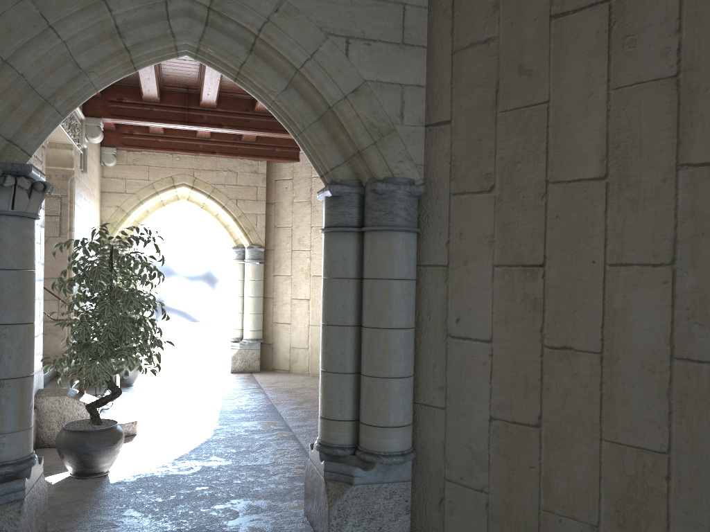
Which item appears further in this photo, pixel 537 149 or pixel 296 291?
pixel 296 291

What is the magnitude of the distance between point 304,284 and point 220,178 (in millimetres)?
1827

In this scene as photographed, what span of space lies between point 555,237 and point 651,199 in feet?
1.29

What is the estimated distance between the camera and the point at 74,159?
5.96 meters

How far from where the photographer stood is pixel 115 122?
21.6 ft

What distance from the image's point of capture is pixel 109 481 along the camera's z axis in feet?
12.5

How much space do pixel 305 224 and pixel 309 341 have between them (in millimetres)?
1611

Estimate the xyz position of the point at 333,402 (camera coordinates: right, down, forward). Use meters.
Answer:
(-0.11, 0.53, 3.01)

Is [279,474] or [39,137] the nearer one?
[39,137]

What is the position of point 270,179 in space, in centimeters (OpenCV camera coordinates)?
(-121, -163, 874)

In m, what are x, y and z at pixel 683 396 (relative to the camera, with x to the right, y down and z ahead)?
(1.16, 0.36, 2.17)

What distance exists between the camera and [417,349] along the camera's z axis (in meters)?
3.04

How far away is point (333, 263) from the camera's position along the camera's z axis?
9.86 feet

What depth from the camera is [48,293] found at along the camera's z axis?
5930mm

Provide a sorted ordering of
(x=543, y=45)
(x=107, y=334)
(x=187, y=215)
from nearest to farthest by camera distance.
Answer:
(x=543, y=45) < (x=107, y=334) < (x=187, y=215)

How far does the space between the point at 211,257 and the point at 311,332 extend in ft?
8.98

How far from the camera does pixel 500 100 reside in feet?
8.88

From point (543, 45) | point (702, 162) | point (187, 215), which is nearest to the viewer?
point (702, 162)

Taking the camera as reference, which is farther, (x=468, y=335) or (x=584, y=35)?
(x=468, y=335)

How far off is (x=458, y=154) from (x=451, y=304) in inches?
27.7

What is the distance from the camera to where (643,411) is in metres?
2.26

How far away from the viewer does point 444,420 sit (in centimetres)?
292

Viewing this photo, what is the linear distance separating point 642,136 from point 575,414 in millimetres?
1096
